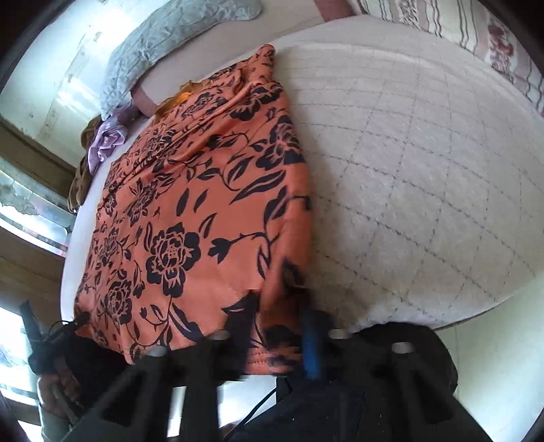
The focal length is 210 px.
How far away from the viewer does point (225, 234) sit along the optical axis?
14.8cm

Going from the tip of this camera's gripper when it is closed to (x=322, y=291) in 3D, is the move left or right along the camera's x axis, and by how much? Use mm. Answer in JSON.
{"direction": "right", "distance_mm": 26}

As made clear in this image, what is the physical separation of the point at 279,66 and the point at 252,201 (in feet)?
0.902

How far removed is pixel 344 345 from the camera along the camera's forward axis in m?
0.070

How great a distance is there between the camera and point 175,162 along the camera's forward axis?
0.222 meters

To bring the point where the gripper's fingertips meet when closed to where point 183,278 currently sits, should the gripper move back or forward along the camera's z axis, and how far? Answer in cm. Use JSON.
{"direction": "forward", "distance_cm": 2.5}

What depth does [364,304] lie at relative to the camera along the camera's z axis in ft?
0.348

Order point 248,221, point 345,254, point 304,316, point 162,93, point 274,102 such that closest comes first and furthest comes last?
point 304,316 → point 345,254 → point 248,221 → point 274,102 → point 162,93

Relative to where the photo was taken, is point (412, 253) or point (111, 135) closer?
point (412, 253)

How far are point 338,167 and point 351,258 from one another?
0.061 meters

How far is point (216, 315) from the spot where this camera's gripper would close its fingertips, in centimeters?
4.4

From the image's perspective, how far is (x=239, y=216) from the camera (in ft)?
0.483

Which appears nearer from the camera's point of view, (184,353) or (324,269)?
(184,353)

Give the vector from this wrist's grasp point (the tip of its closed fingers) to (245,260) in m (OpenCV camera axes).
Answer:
(-0.020, -0.023, 0.004)

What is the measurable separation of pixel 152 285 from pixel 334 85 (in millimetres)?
271

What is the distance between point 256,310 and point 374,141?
0.134 metres

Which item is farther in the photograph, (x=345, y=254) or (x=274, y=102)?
(x=274, y=102)

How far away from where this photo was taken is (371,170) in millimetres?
118

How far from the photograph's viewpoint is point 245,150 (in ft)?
0.572

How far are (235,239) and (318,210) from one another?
0.193ft

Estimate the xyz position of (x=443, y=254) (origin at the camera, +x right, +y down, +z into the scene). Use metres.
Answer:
(0.091, 0.008, 0.087)

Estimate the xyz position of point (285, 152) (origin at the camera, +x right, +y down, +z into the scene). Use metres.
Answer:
(0.008, -0.063, 0.144)

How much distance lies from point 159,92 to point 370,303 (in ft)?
2.579

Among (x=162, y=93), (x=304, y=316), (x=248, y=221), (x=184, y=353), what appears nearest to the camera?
(x=184, y=353)

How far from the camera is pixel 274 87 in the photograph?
0.656 ft

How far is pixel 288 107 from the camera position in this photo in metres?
0.181

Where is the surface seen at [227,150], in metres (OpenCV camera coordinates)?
(-0.046, -0.087, 0.188)
